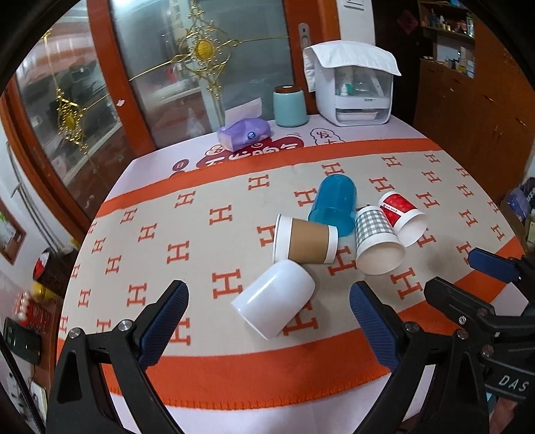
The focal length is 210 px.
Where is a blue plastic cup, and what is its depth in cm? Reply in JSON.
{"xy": [334, 204], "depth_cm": 28.4}
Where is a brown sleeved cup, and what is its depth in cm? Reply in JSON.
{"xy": [306, 239], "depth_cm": 25.5}
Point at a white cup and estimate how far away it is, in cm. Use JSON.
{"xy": [274, 303], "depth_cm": 21.3}
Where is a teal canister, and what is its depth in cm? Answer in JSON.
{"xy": [290, 106], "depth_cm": 56.1}
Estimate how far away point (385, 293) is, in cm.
24.2
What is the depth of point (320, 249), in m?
0.254
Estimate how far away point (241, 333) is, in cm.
24.1
